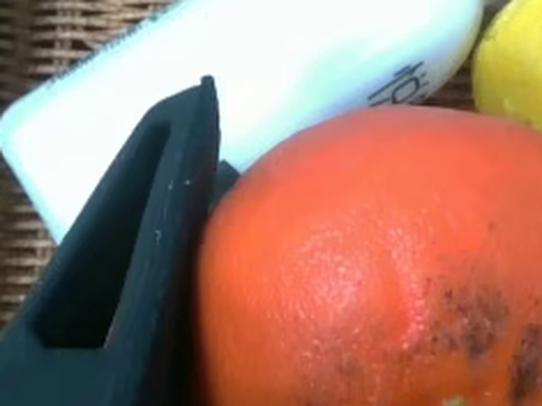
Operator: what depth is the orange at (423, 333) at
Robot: 85 mm
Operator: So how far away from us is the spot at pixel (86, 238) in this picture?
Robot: 103 mm
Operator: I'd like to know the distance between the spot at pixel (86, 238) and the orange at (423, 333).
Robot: 47 mm
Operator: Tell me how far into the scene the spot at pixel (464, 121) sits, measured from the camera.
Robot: 104 mm
